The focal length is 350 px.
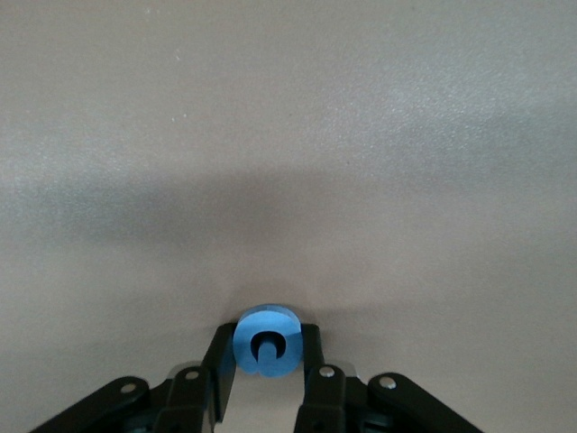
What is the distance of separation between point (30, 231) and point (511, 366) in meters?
0.22

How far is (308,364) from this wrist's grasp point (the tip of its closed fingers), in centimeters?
4.4

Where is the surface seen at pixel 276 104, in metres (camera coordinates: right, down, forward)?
(-0.006, -0.046, 0.141)

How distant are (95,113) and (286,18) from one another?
0.09m

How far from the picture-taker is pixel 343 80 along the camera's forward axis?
0.14m

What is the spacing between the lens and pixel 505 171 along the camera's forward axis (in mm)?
144

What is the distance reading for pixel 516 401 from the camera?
0.16m

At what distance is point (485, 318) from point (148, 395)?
0.14 m

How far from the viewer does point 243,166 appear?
0.14m

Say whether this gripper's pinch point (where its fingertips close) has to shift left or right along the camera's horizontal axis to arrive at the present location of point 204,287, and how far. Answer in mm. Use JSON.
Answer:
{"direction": "left", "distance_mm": 27}

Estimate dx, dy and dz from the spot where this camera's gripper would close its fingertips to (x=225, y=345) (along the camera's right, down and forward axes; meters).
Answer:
(-0.015, -0.009, -0.025)

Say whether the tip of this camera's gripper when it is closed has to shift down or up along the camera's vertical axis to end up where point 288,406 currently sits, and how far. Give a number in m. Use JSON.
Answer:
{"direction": "down", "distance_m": 0.028}

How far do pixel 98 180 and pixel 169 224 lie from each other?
1.37 inches

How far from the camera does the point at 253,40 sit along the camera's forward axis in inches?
5.43

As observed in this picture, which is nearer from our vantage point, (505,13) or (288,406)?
(505,13)

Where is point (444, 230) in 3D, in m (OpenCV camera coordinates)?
(0.066, 0.005, 0.148)

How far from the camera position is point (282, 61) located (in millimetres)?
139

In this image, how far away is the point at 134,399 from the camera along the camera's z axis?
0.10 metres

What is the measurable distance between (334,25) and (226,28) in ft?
0.14

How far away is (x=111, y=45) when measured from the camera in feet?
0.46

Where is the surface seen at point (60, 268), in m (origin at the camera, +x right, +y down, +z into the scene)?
(-0.102, 0.022, 0.153)

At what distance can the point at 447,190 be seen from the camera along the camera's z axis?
0.14 metres

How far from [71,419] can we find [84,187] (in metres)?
0.09

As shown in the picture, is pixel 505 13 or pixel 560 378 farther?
pixel 560 378
